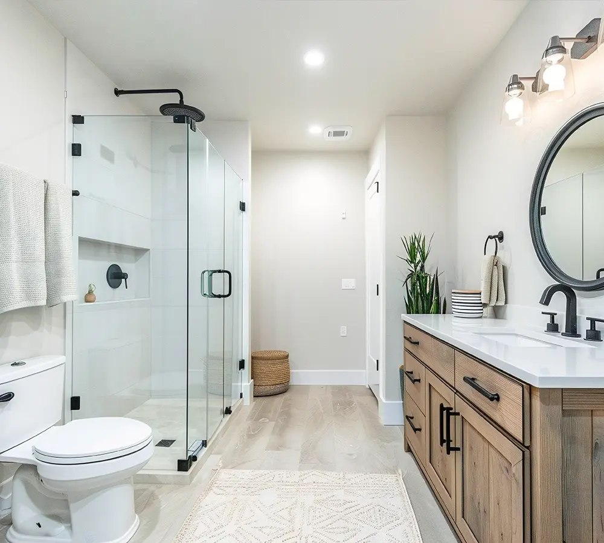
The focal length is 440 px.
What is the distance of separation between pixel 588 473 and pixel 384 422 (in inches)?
89.9

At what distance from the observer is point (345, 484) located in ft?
7.63

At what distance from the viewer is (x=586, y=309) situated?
1734 mm

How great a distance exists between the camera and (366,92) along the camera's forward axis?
10.2ft

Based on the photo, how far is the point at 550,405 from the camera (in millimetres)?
1111

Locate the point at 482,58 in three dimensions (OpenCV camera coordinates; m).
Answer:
(1.08, -1.28, 2.65)

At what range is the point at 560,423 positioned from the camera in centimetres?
112

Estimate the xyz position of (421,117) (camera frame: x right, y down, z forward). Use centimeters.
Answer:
(94, -122, 349)

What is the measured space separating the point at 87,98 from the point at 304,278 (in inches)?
102

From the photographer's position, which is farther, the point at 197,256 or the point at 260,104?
the point at 260,104

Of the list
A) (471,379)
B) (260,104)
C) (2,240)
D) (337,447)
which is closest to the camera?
(471,379)

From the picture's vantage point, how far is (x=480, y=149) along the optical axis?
2785 mm

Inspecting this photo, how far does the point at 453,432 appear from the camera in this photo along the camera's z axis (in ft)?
5.80

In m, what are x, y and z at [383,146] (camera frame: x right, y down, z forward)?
(0.66, -1.00, 3.56)

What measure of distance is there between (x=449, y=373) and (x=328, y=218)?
3.00m

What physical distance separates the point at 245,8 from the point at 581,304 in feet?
6.70

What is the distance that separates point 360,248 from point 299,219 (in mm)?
700

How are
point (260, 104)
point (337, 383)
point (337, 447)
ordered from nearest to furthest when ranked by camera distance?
point (337, 447) < point (260, 104) < point (337, 383)

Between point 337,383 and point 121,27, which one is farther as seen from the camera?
point 337,383

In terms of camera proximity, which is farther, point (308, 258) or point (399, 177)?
point (308, 258)

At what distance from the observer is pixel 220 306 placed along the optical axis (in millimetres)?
3117

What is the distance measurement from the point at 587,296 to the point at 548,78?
89cm

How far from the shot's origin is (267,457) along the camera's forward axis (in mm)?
2689
